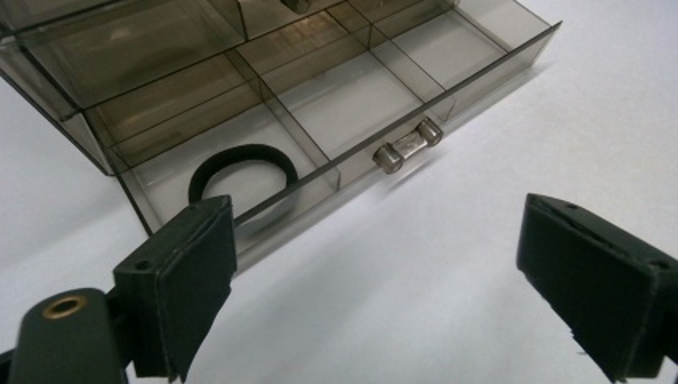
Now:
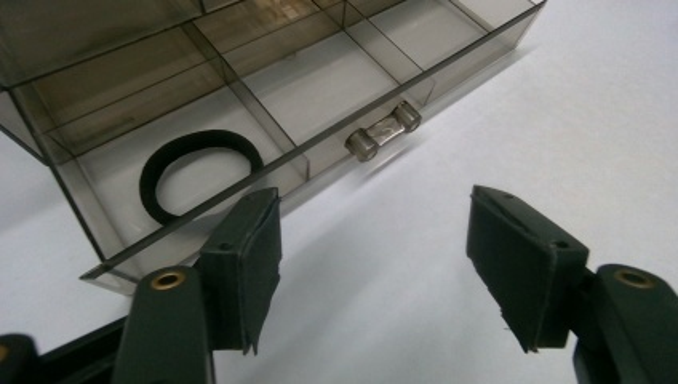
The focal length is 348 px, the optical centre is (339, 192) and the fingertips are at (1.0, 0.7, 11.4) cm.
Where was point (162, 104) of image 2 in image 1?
[205, 121]
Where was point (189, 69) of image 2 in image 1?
[230, 90]
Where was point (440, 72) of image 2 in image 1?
[461, 91]
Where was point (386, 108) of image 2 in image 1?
[410, 124]
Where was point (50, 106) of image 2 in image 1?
[109, 122]
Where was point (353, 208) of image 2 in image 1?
[378, 217]
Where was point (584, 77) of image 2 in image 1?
[599, 93]
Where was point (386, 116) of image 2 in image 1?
[410, 131]
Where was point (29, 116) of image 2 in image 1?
[99, 132]
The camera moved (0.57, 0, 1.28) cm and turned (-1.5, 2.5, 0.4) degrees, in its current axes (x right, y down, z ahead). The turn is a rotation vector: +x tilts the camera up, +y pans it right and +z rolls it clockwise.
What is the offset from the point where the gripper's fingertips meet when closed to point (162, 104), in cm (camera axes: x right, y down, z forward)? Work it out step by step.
Match in image 1: (205, 121)
Lens distortion: small
With the camera's turn undone = (205, 121) rotated by (1.5, -2.5, -0.4) degrees = (186, 111)
Disparity in x = 186 - 162 = 24 px
Pixels from centre = 186 - 339 = -153 px
Depth = (focal length · move right - pixels from centre · move ahead) / disparity = (348 · 0.57 - (-153) · 1.28) / 24 = (198.36 - (-195.84)) / 24 = 394.2 / 24 = 16.4 cm
Right of the camera = (x - centre x) · depth / focal length = (162 - 339) · 16.4 / 348 = -8.3 cm
Down from the camera = (y - centre y) · depth / focal length = (104 - 192) · 16.4 / 348 = -4.1 cm
From the fingertips = (right, down, depth) - fingertips = (-8.3, -4.1, 16.4) - (1.0, 0.7, 11.4) = (-9.3, -4.8, 5.0) cm
Would closing now pinch that exact spot? no
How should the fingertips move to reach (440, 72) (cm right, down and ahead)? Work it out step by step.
Match in image 1: (461, 91)
Lens distortion: small
With the camera's turn undone = (461, 91) rotated by (1.5, -2.5, -0.4) degrees = (444, 82)
Disparity in y = 82 - 72 = 10 px
Pixels from centre = 82 - 192 = -110 px
Depth = (focal length · move down - pixels from centre · move ahead) / disparity = (348 · 0 - (-110) · 1.28) / 10 = (0 - (-140.8)) / 10 = 140.8 / 10 = 14.1 cm
Right of the camera = (x - centre x) · depth / focal length = (440 - 339) · 14.1 / 348 = 4.1 cm
Down from the camera = (y - centre y) · depth / focal length = (72 - 192) · 14.1 / 348 = -4.9 cm
From the fingertips = (right, down, depth) - fingertips = (4.1, -4.9, 14.1) - (1.0, 0.7, 11.4) = (3.1, -5.6, 2.7) cm
Would closing now pinch that exact spot? no
